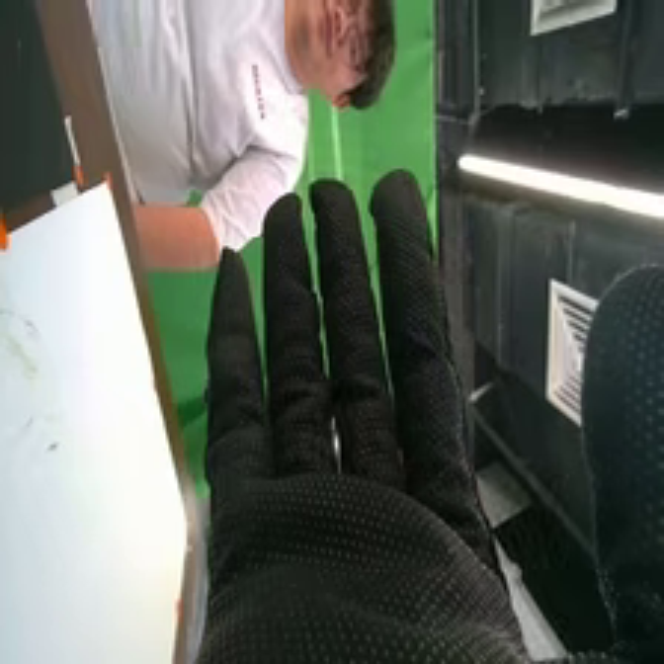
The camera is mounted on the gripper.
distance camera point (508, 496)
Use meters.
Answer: approximately 3.16 m
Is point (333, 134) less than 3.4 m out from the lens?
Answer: yes
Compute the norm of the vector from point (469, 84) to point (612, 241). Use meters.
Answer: approximately 1.14 m
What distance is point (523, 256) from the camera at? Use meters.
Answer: approximately 2.15 m
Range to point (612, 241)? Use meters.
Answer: approximately 1.66 m
